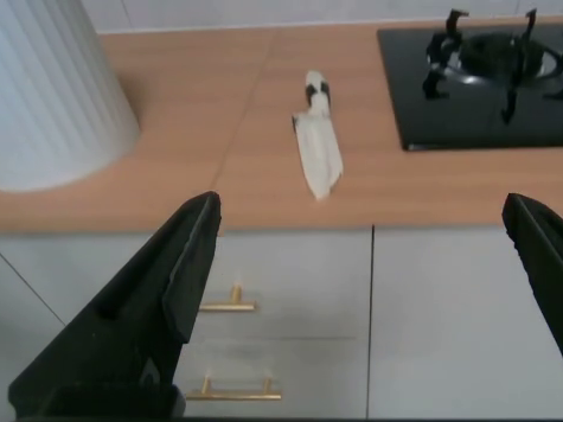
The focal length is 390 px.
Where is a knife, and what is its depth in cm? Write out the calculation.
Pixel: (315, 134)
Opposite edges: (296, 138), (335, 131)
Size in pixels = √((335 - 296)² + (138 - 131)²) = 40 px
True size ≈ 4.2 cm
Distance = focal length × true size / size in pixels = 390 × 4.2 / 40 = 41.0 cm
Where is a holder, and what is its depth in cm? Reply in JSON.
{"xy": [36, 96], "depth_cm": 33.6}
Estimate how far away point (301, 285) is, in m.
0.43
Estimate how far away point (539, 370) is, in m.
0.59
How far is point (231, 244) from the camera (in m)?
0.38
